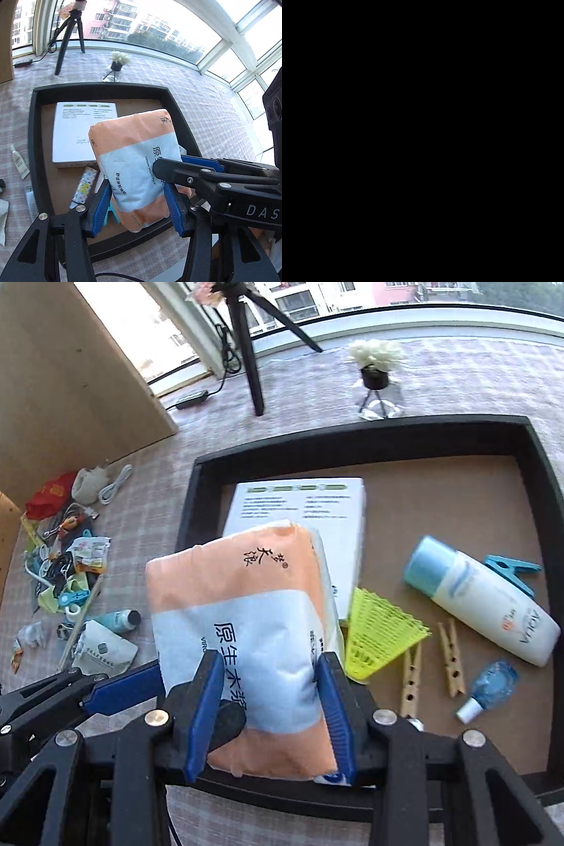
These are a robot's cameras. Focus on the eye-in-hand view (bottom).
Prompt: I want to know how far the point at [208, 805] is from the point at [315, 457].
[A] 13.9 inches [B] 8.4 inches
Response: A

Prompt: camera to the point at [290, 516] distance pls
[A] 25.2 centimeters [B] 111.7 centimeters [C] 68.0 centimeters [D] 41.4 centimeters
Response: A

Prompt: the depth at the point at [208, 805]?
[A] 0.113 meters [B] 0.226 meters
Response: B

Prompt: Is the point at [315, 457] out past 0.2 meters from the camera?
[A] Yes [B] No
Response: A

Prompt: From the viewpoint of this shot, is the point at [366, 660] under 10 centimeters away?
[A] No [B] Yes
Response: A

